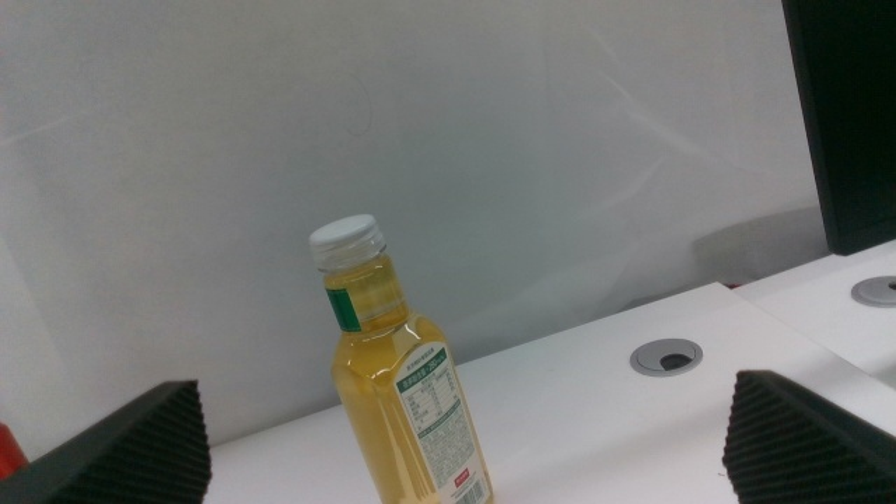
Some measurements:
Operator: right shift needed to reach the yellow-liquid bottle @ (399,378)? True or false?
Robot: false
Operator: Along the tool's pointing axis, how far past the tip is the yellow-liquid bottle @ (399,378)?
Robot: 200 millimeters
